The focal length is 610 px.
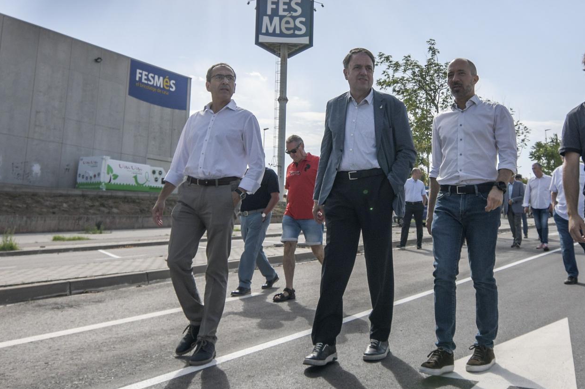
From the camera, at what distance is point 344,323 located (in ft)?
17.4

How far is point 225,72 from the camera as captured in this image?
15.5ft

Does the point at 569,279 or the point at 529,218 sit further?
the point at 529,218

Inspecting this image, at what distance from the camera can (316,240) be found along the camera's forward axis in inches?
292

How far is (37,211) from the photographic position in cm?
3103

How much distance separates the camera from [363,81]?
13.9 ft

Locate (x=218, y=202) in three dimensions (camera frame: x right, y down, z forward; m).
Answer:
(-0.52, 0.05, 4.40)

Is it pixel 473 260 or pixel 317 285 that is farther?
pixel 317 285

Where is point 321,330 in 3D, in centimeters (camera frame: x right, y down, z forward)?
(19, 89, 402)

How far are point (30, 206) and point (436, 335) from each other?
30.7 meters

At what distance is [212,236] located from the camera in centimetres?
444

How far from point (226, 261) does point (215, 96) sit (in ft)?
4.17

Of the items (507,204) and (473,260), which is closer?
(473,260)

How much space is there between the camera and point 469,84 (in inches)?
159

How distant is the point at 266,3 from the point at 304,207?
5224cm

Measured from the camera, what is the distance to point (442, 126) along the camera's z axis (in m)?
4.24

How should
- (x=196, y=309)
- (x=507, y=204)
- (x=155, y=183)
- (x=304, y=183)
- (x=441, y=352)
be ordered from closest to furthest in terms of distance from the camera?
(x=441, y=352), (x=196, y=309), (x=304, y=183), (x=507, y=204), (x=155, y=183)

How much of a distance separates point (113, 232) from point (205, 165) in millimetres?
21600

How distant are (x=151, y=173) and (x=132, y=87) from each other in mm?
10176

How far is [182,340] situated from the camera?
173 inches

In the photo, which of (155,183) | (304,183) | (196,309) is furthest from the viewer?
(155,183)

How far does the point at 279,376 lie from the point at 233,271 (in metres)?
6.14

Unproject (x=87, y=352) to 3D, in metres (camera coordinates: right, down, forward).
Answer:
(-1.43, 1.10, 4.45)
